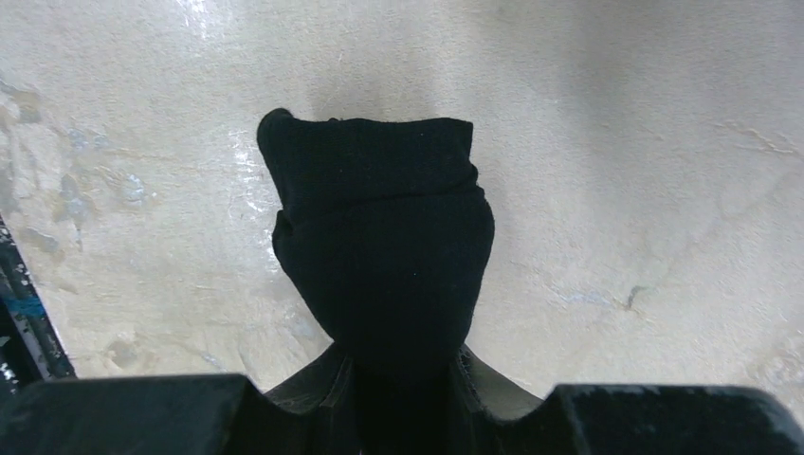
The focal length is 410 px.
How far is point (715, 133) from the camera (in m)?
0.169
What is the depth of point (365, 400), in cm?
10.7
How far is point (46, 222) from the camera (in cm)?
16.2
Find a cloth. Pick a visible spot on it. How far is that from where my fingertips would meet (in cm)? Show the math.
Where the fingertips would meet: pixel (402, 334), depth ≈ 14.6 cm
Cloth: pixel (383, 231), depth ≈ 9.9 cm
Forward = object depth - fingertip depth = 9.9 - 14.6 = -4.7 cm
Right of the fingertips ≈ -0.4 cm
Down from the fingertips ≈ -3.6 cm
Straight-line distance = sqrt(forward^2 + right^2 + down^2) = sqrt((-4.7)^2 + (-0.4)^2 + (-3.6)^2) = 5.9 cm
